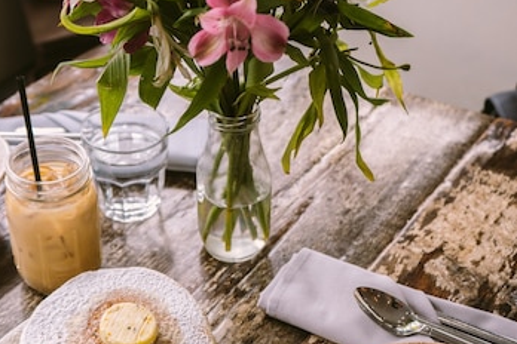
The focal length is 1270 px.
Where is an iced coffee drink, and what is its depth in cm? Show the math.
Location: (52, 214)
Opposite edges: (49, 138), (55, 288)
Apparent size = sqrt((55 - 49)^2 + (288 - 138)^2) = 150 px
Actual size ≈ 12.8 cm
Depth = focal length * actual size / apparent size = 1270 * 12.8 / 150 = 108.4 cm
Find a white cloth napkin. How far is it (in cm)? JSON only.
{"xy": [168, 107], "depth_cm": 135.9}
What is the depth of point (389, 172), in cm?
124.5
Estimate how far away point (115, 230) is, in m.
1.188
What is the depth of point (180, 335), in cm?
100.1
